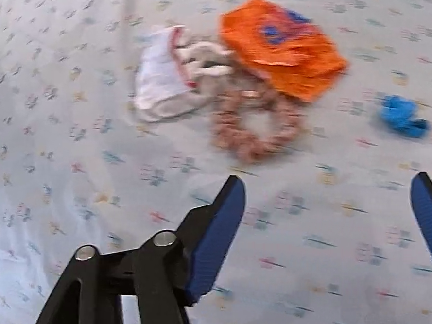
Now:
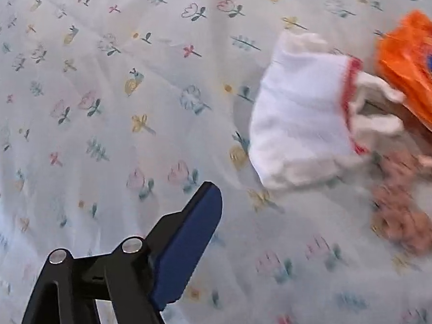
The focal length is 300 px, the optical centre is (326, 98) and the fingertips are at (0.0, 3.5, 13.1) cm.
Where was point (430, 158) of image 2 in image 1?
[254, 91]
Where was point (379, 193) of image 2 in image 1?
[214, 117]
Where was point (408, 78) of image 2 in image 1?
[236, 40]
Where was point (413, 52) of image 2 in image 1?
[248, 24]
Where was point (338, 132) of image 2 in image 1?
[176, 75]
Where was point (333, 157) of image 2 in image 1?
[181, 95]
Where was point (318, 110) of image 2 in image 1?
[163, 63]
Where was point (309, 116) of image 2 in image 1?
[162, 69]
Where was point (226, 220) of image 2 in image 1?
[122, 146]
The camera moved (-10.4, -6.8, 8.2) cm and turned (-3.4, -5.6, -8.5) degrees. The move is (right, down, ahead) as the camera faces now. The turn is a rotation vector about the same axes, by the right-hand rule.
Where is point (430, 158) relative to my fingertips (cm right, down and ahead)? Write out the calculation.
Same point in image 1: (254, 91)
Lens distortion: small
With the camera's turn undone = (254, 91) rotated by (3.4, 5.6, 8.5) degrees = (287, 65)
Parallax in x = 287 - 430 = -143 px
Pixels from centre = 287 - 326 = -39 px
Depth = (focal length · move right - pixels from centre · move ahead) / parallax = (300 · (-10.4) - (-39) · 8.2) / (-143) = (-3120 - (-319.8)) / (-143) = -2800.2 / (-143) = 19.6 cm
Right of the camera ≈ 7.3 cm
Down from the camera ≈ 4.1 cm
From the fingertips = (right, down, depth) - fingertips = (7.3, 4.1, 19.6) - (0.0, 3.5, 13.1) = (7.3, 0.6, 6.5) cm
Would the fingertips close on that exact spot? no
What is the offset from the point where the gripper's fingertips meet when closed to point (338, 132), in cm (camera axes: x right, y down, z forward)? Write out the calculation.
Same point in image 1: (176, 75)
Lens distortion: too large to triangulate
Estimated depth ≈ 15.7 cm
Right of the camera = (x - centre x) · depth / focal length = (338 - 326) · 15.7 / 300 = 0.6 cm
Down from the camera = (y - centre y) · depth / focal length = (132 - 98) · 15.7 / 300 = 1.8 cm
From the fingertips = (right, down, depth) - fingertips = (0.6, 1.8, 15.7) - (0.0, 3.5, 13.1) = (0.6, -1.7, 2.6) cm
Would the fingertips close on that exact spot? no
